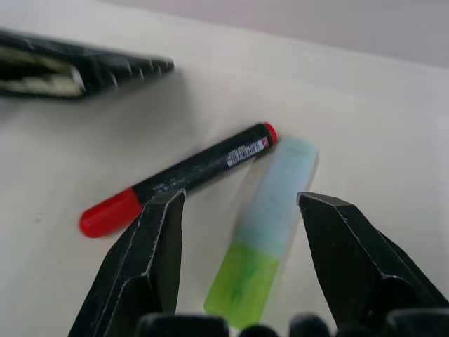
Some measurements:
Question: How far should the jaws open to grab the red cap at (117,210)? Roughly is fine.
Answer: ~2 centimetres.

Question: What's the range from the camera to the red cap at (117,210)? Roughly is fine.
Answer: ~16 centimetres.

Question: Next: overall length of the red cap at (117,210). Roughly is fine.
Answer: ~4 centimetres.

Question: Need depth of the highlighter at (237,296) from the camera. Roughly is fine.
Answer: ~14 centimetres.

